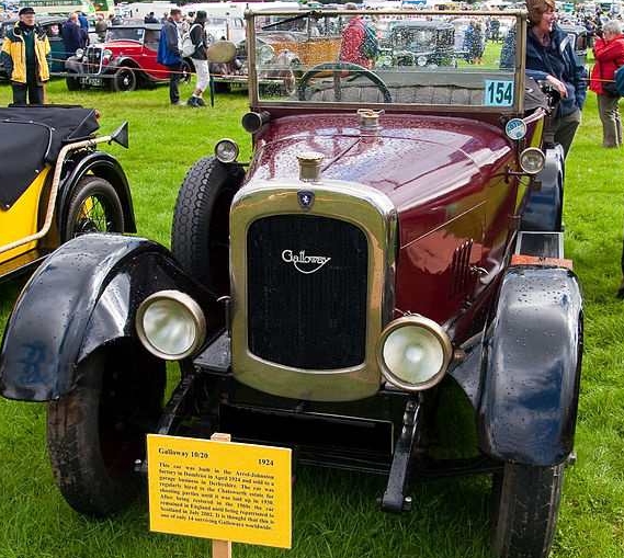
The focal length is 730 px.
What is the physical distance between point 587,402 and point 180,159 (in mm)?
6388

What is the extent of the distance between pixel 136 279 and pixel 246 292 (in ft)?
1.69

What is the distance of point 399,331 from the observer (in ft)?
7.83

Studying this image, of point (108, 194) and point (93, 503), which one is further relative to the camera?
point (108, 194)

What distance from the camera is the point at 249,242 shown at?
100 inches

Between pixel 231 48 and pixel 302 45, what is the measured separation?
38cm

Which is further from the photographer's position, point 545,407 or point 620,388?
point 620,388

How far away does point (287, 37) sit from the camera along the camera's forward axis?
12.6ft

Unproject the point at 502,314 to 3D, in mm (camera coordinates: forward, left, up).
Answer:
(2426, -633, -116)

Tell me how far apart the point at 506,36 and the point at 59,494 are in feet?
9.60

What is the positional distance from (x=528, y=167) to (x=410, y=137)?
0.58 meters

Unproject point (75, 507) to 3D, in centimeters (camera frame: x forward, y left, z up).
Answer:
(272, 89, -85)

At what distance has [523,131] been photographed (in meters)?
3.43

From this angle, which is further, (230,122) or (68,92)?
(68,92)

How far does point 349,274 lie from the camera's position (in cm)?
249

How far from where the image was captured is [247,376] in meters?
2.68

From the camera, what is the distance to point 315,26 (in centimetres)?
379

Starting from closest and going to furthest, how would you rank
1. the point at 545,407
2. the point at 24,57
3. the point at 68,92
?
the point at 545,407, the point at 24,57, the point at 68,92

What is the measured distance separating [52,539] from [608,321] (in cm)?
342

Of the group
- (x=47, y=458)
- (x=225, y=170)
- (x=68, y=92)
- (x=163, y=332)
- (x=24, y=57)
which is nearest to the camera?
(x=163, y=332)

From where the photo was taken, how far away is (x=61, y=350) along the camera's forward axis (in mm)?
2479

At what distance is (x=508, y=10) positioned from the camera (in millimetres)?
3484

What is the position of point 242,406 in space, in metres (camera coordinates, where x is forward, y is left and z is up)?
(2.76, 0.26, -0.48)
